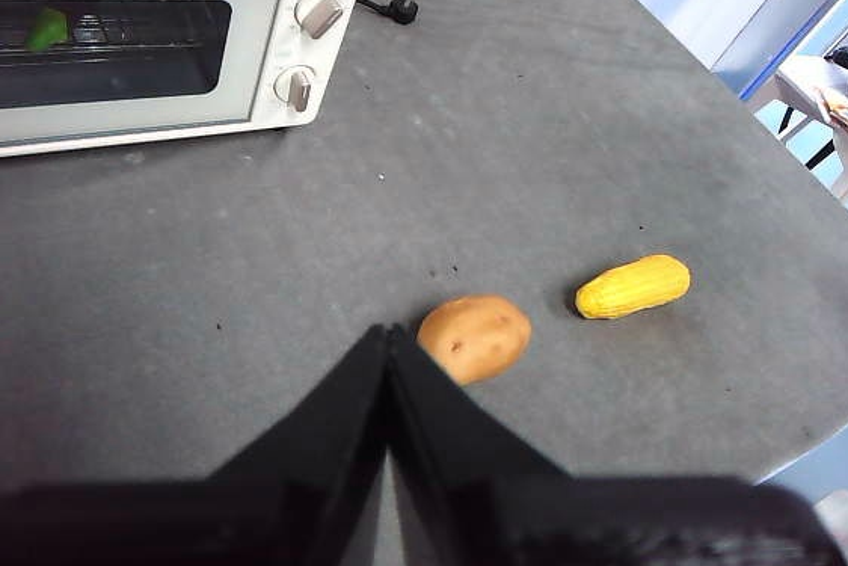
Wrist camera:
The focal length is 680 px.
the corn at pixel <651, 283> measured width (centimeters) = 4.2
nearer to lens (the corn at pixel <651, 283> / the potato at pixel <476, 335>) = potato
